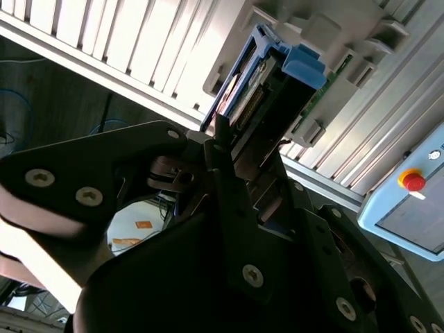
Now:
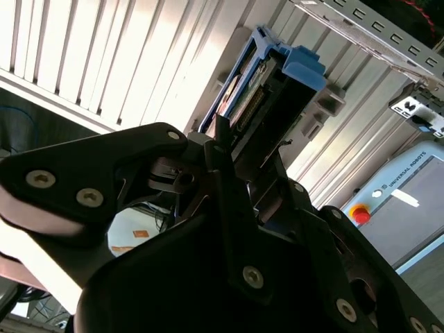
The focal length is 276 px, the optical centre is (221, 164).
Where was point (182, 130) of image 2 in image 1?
[204, 80]
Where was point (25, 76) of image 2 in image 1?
[14, 12]
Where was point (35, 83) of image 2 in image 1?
[27, 22]
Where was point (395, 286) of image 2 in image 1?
on the gripper
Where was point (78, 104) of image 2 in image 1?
[79, 49]
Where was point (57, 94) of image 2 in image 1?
[53, 36]
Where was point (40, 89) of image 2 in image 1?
[33, 29]
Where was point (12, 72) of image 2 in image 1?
out of view
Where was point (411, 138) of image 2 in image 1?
out of view
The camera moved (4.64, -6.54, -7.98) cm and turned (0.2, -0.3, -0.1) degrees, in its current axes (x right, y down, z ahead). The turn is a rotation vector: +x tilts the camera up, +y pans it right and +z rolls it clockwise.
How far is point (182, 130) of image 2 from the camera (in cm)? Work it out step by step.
Match in image 1: (204, 80)
Lens distortion: small
Corrected for the turn = (204, 80) rotated by (-0.2, 0.3, 0.1) degrees = (206, 81)
Parallax in y = 81 − 130 = -49 px
Pixels from centre = 81 − 164 = -83 px
Depth = (focal length × move down − pixels from centre × move ahead) / parallax = (276 × (-6.54) − (-83) × (-7.98)) / (-49) = (-1805.04 − 662.34) / (-49) = -2467.38 / (-49) = 50.4 cm
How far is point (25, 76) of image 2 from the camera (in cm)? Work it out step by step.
Match in image 1: (14, 12)
Lens distortion: small
Corrected for the turn = (14, 12) rotated by (-0.2, 0.3, 0.1) degrees = (17, 13)
Parallax in y = 13 − 76 = -63 px
Pixels from centre = 13 − 164 = -151 px
Depth = (focal length × move down − pixels from centre × move ahead) / parallax = (276 × (-6.54) − (-151) × (-7.98)) / (-63) = (-1805.04 − 1204.98) / (-63) = -3010.02 / (-63) = 47.8 cm
